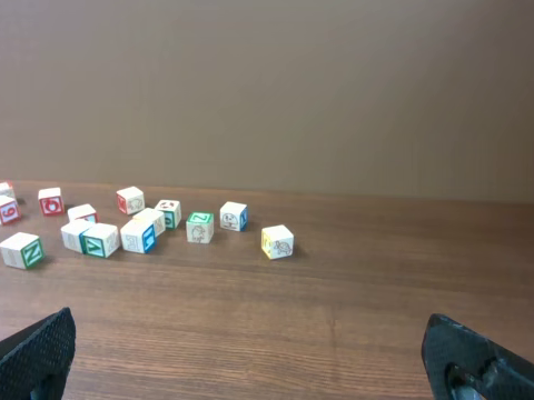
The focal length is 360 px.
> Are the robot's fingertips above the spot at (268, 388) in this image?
yes
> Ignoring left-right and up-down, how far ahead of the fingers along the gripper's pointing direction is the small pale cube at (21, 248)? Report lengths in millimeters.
approx. 274 mm
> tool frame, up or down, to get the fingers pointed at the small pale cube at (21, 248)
down
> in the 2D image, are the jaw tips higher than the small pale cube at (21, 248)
no
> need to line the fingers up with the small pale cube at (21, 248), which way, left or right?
left
